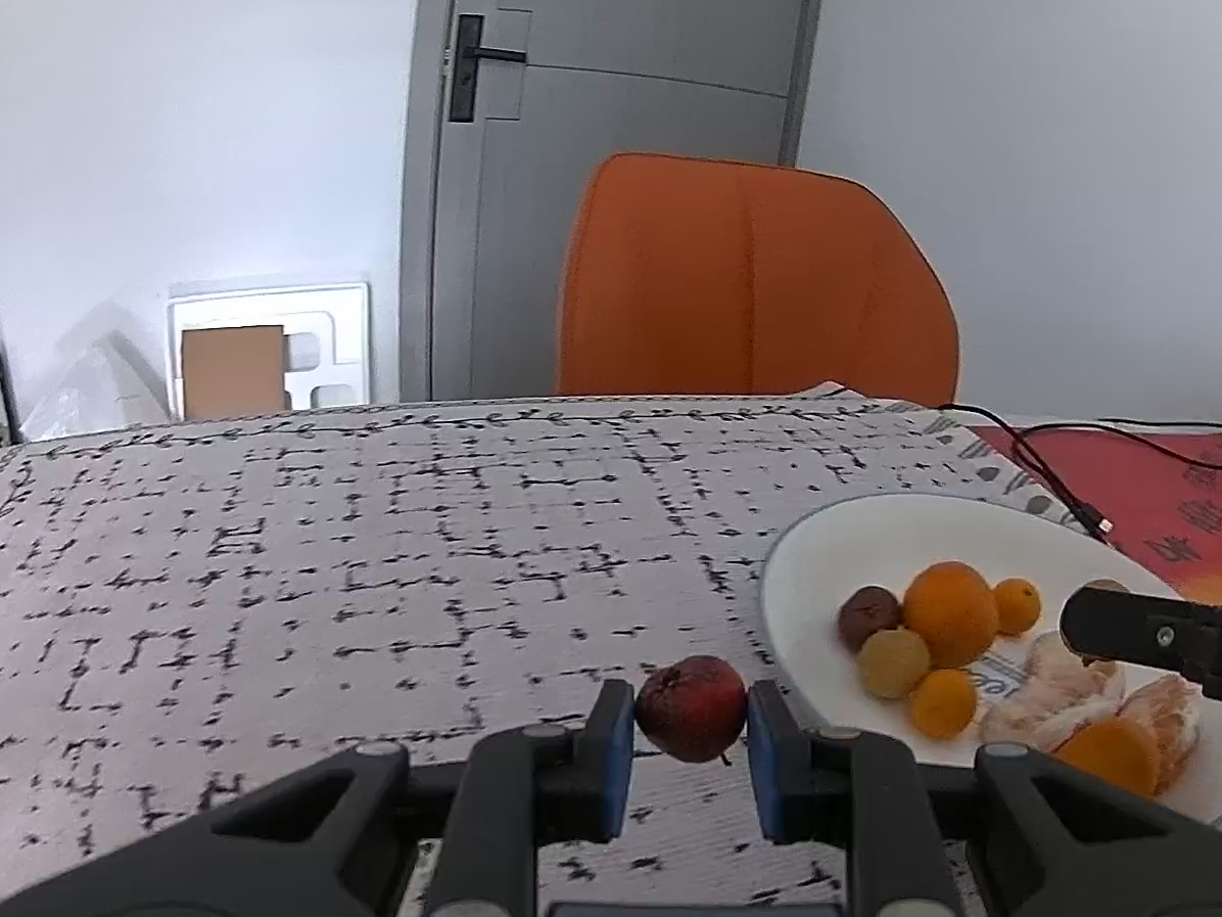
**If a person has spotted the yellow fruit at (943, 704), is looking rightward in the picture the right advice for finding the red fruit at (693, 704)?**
no

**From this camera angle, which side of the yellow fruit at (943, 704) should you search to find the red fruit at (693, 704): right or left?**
left

